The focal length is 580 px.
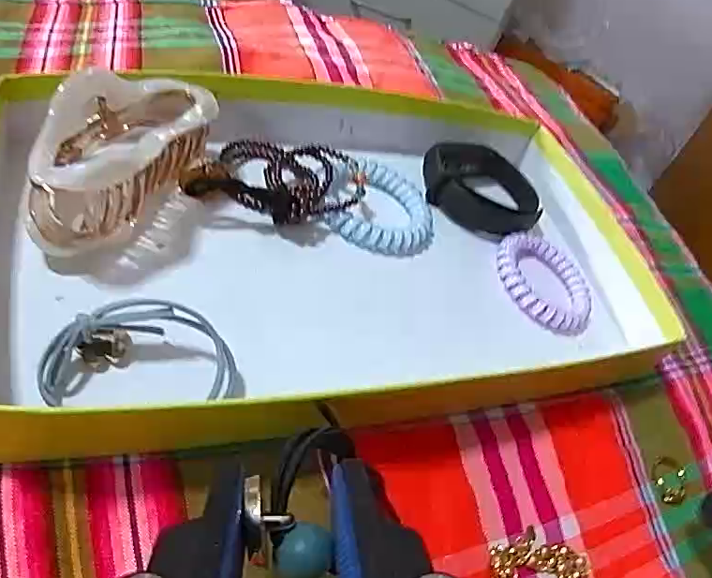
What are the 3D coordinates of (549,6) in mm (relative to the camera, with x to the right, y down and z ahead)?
(410, -581, 1040)

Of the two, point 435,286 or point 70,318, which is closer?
point 70,318

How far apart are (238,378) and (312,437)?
4.4 centimetres

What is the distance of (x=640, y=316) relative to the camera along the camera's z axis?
25.7cm

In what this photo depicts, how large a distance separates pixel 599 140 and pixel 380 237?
0.278 meters

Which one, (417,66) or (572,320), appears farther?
(417,66)

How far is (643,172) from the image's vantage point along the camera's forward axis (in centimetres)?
140.7

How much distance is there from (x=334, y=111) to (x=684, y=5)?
130.4cm

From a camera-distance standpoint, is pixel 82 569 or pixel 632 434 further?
pixel 632 434

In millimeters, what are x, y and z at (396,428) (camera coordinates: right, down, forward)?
(14, 46, 187)

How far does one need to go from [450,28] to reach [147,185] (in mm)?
822

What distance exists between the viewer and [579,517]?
19.3cm

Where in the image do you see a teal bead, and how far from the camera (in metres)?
[301,552], 0.114 metres

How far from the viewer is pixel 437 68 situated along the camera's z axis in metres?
0.377

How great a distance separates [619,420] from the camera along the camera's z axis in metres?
0.232

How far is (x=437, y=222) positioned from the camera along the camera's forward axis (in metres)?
0.265

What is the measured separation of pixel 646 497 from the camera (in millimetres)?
211

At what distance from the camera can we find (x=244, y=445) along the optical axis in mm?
162
